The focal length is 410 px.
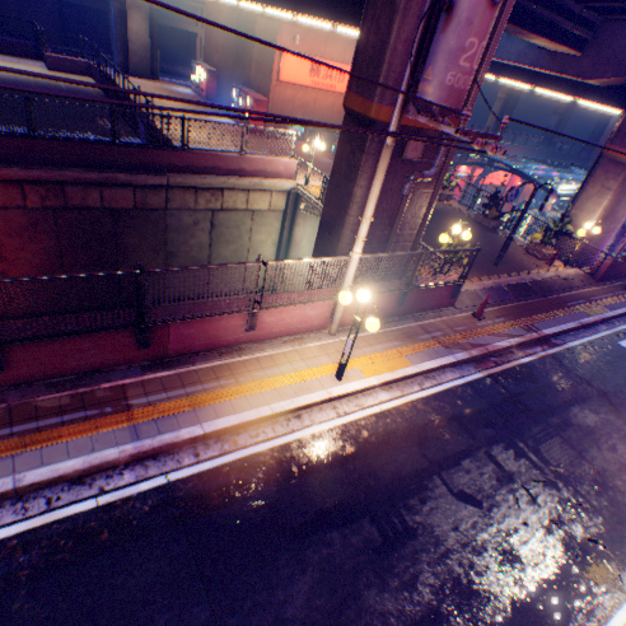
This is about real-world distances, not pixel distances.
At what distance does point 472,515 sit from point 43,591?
6.67 m

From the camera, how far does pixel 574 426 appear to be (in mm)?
9869

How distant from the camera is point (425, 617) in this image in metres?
5.58

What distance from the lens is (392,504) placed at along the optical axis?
7017 mm

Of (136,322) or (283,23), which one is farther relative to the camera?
(283,23)

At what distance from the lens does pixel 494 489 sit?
7.75 meters

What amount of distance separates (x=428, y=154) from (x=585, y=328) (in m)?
9.14

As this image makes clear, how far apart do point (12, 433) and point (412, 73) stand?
8.90 m

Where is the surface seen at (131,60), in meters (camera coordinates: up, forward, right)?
(18.84, 32.29, -13.59)

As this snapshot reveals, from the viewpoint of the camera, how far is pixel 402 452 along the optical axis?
806cm

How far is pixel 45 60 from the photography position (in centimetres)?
2978

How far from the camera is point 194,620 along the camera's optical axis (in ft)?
16.5

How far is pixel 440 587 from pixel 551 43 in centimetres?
1999

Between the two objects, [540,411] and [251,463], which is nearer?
[251,463]

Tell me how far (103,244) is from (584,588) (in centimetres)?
1857

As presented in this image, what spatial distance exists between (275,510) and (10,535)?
3650 mm

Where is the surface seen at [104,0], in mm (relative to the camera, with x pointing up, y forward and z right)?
(27781, 38871, -18567)

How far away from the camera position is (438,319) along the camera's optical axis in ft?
40.8

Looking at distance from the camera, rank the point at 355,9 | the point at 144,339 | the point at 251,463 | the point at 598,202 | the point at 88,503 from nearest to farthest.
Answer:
the point at 88,503 < the point at 251,463 < the point at 144,339 < the point at 355,9 < the point at 598,202

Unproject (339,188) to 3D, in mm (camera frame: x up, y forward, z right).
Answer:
(3304, 11211, 717)

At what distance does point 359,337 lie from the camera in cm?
1074

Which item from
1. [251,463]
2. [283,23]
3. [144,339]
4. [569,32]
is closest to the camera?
[251,463]

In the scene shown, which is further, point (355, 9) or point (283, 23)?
point (283, 23)
